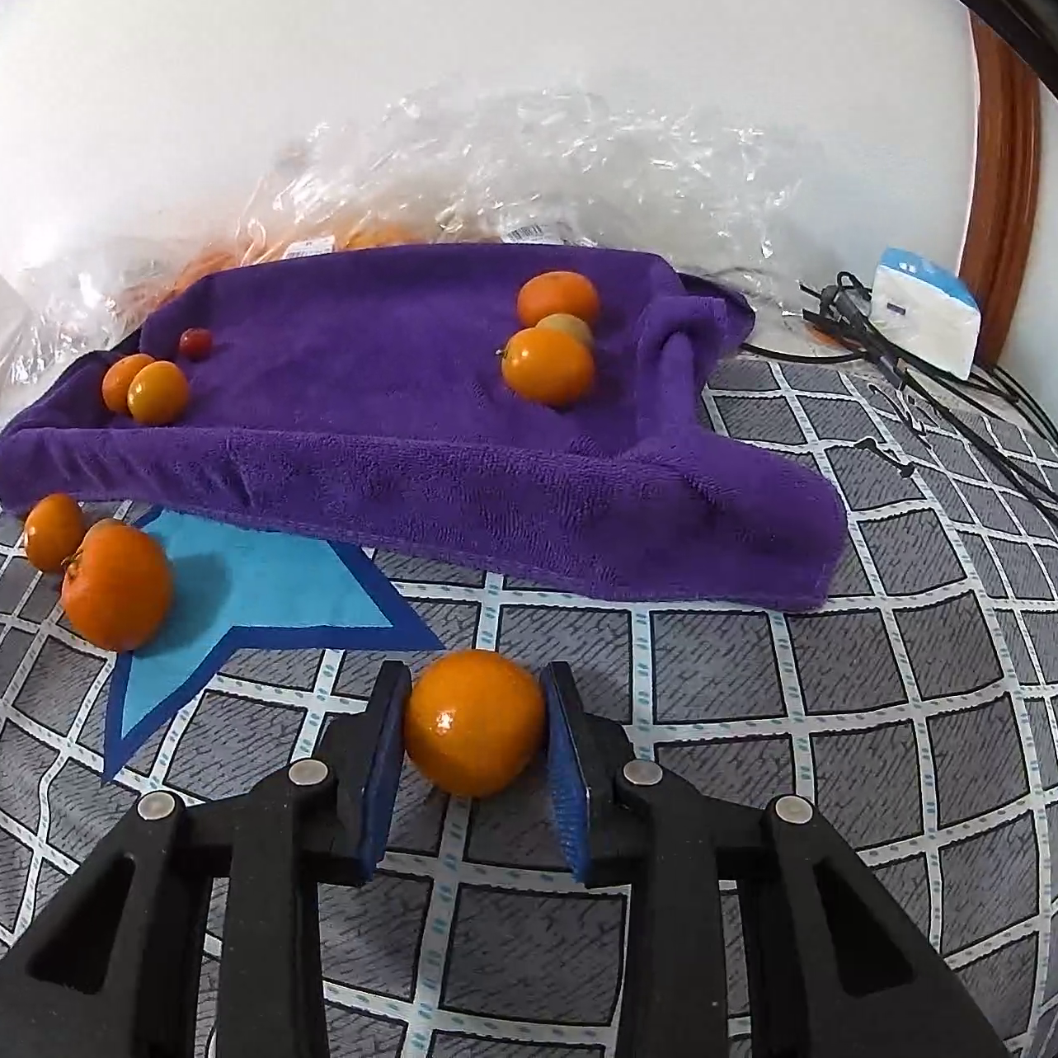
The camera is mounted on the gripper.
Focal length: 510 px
Operator: If the left half of the photo were blacked out, could you still see the part of the purple towel at pixel (352, 408)?
[1] no [2] yes
Robot: 1
Operator: If this photo were rotated 360 degrees, which side would the purple towel at pixel (352, 408) be on, right or left?
[1] right [2] left
Robot: 2
